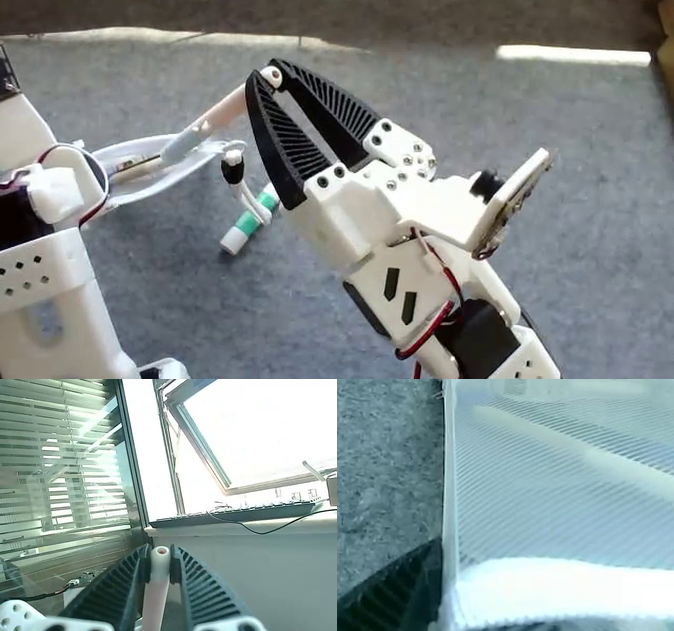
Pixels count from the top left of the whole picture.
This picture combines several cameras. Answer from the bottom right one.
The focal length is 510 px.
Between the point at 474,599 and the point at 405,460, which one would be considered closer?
the point at 474,599

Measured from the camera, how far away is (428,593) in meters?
0.13

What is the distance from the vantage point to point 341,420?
26.9 centimetres

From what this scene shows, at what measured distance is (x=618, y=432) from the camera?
0.26 m

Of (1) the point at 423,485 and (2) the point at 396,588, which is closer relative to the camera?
(2) the point at 396,588

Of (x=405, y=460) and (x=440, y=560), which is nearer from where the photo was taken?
(x=440, y=560)

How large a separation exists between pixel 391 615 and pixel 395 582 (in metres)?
0.01

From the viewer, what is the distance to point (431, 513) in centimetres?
27.1

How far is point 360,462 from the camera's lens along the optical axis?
269mm

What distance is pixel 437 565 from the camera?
5.18 inches

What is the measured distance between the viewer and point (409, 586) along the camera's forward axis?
122 mm

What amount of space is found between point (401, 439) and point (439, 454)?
22mm

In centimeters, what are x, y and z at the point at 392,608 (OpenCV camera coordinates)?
(-2.5, 2.3, 11.2)

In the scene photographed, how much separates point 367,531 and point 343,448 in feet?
0.15

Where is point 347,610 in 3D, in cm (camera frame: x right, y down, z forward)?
(-3.3, 2.3, 10.8)

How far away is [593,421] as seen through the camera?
0.852 ft

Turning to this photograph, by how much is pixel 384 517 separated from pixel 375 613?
16.4cm

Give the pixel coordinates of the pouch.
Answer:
(642, 594)
